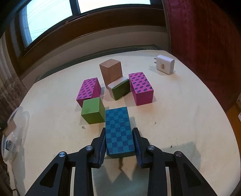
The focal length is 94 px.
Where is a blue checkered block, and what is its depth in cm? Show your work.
Position in the image: (119, 131)
Edge pixels: (105, 134), (131, 131)
Size in the image = √((131 − 105)² + (134 − 131)²) = 26 px
Physical size ≈ 3.0 cm
Depth = focal length × physical size / size in the image = 94 × 3.0 / 26 = 10.8 cm
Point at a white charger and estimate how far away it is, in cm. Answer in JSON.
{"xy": [165, 64], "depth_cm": 19.1}
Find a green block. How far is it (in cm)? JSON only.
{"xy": [93, 110], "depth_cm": 12.8}
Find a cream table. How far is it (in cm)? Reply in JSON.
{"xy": [181, 113], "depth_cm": 13.3}
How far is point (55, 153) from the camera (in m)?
0.115
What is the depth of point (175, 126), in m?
0.122
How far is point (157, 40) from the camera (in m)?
0.393
